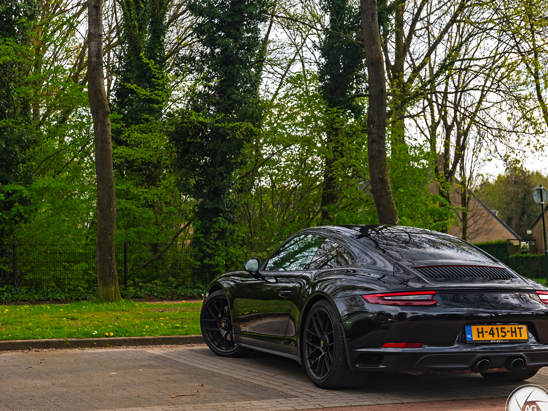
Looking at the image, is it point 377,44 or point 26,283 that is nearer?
point 377,44

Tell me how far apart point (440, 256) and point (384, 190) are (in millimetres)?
6852

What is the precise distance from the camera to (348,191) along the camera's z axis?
19614 mm

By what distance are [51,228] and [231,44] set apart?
8.14 metres

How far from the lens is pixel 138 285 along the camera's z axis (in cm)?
2047

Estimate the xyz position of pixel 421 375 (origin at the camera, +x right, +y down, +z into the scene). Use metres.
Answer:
(1.55, 1.78, 6.78)

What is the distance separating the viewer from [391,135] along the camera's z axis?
20.1 meters

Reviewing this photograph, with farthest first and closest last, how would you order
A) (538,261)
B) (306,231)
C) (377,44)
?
(538,261) → (377,44) → (306,231)

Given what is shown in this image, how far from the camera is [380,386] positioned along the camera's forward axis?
616cm

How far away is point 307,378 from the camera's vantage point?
6648 mm

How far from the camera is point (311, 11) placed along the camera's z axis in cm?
2324

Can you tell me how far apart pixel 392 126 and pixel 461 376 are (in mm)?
14548

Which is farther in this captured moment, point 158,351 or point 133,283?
point 133,283

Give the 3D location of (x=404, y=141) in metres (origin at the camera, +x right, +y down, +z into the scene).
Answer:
(4.08, -1.99, 20.34)

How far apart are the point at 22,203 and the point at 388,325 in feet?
53.1

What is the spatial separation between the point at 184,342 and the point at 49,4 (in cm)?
2174

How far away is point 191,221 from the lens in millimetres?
21783

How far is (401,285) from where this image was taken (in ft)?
18.0

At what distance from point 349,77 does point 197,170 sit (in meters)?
6.07

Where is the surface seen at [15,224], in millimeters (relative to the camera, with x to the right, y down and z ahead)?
(-7544, 568, 19188)

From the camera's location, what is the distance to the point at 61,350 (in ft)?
30.2

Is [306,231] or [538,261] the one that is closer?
[306,231]

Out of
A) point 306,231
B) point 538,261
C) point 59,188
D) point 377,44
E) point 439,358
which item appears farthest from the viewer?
point 538,261
